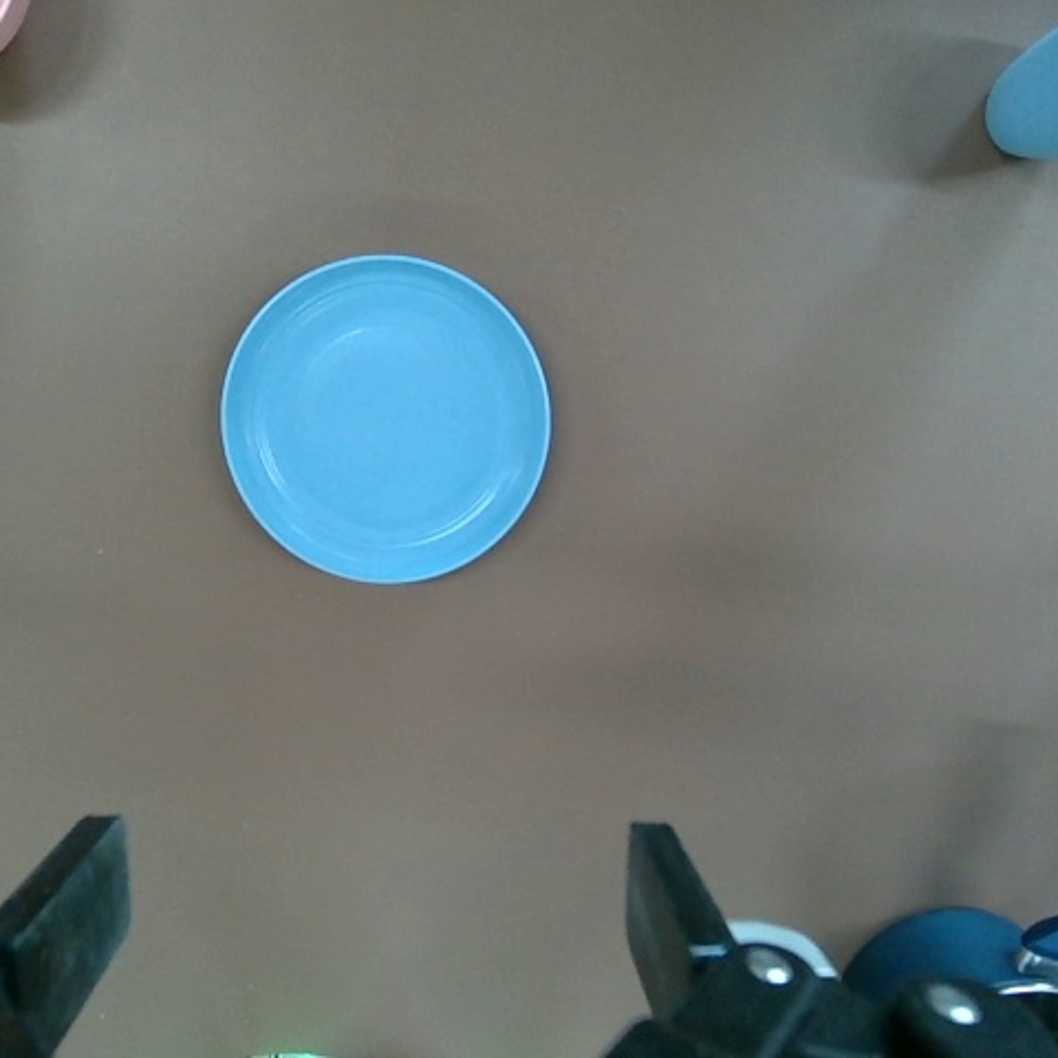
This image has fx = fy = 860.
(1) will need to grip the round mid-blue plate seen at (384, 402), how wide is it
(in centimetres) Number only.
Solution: 20.0
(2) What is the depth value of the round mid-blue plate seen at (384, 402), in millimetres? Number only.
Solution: 532
